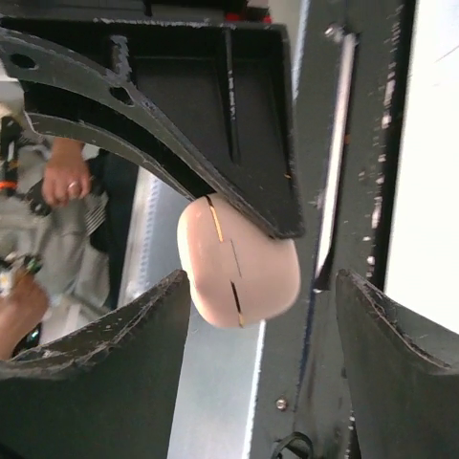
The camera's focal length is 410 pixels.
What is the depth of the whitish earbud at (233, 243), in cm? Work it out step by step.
Physical size ~ 4.9 cm
Opposite edges: (220, 197), (257, 321)
Size in pixels = sqrt((257 - 220)**2 + (321 - 197)**2) = 129 px
Distance from the camera = focal length * physical size / size in pixels = 410 * 4.9 / 129 = 15.6 cm
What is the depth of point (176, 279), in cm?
13.2
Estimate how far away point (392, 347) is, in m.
0.08
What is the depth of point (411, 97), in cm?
31.2
